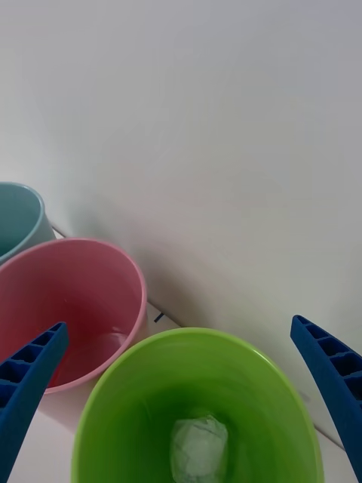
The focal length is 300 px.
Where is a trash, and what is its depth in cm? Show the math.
Pixel: (199, 446)
Endpoints: (170, 449), (227, 449)
Apparent size = 227 - 170 = 57 px
Actual size: about 6.7 cm
Distance = focal length * actual size / apparent size = 300 * 6.7 / 57 = 35.3 cm
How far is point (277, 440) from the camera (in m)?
0.263
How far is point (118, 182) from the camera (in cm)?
40.1
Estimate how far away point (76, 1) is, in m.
0.279
